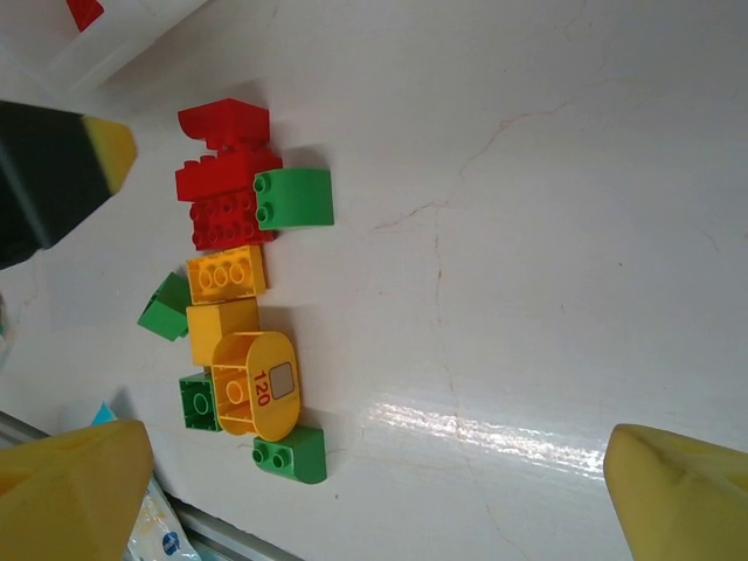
Which way, right or left, must a person slide the yellow brick at [212, 321] in this image to put it in line with the gripper?
A. left
B. right
Answer: B.
Hey, the gripper's getting a bit close to the green brick at [199, 402] — which way should it scoot sideways to line up?
A. left
B. right
Answer: A.
Looking at the picture, is the yellow brick at [212, 321] down or up from the green lego at [295, 458]? Just say which.
A. up
B. down
Answer: A.
